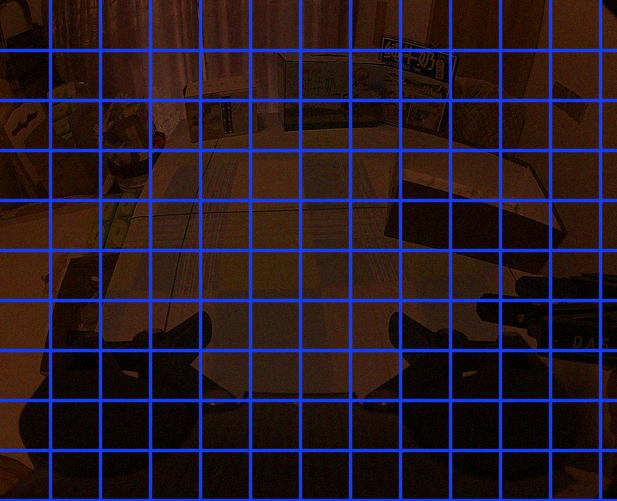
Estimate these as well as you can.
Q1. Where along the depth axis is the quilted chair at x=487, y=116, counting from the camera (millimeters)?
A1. 800 mm

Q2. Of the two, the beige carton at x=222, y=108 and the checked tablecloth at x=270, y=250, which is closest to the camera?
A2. The checked tablecloth

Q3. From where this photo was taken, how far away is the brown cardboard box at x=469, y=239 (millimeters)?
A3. 434 mm

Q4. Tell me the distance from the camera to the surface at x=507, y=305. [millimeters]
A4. 148 mm

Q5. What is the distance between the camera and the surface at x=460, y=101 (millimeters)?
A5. 763 mm

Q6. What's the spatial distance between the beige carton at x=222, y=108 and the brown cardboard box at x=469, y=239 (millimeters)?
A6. 627 mm

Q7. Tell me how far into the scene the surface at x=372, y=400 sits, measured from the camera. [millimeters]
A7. 59 mm

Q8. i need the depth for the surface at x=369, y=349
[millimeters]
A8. 349 mm

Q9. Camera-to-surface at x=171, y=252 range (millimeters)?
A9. 447 mm

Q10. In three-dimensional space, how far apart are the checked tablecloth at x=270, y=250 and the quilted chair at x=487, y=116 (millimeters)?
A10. 928 mm

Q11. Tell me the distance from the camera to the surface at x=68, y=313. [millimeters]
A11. 542 mm

